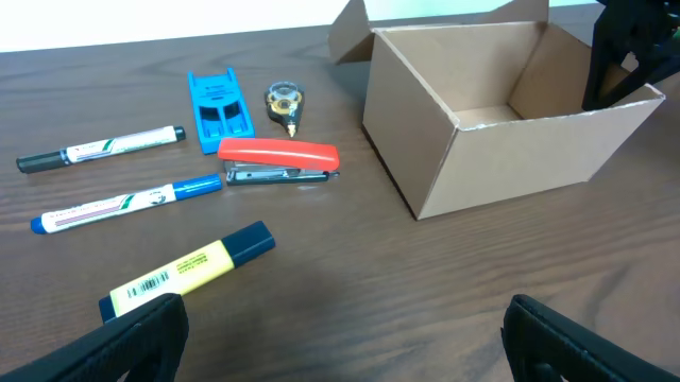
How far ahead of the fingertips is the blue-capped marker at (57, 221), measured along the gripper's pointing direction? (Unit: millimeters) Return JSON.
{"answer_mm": 152}
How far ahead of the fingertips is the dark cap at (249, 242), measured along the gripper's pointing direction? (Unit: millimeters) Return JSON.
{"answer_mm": 139}
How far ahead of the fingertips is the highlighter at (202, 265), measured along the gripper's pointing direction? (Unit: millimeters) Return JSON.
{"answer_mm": 119}
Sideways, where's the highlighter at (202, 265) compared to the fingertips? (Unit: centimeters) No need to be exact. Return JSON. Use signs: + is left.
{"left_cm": 10}
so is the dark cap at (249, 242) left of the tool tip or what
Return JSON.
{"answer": true}
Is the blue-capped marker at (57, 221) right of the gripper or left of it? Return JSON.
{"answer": "left"}
